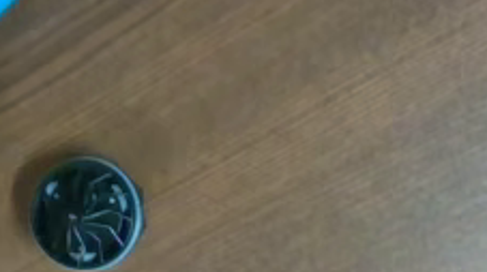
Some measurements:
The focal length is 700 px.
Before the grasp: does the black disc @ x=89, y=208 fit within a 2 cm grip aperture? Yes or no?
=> no
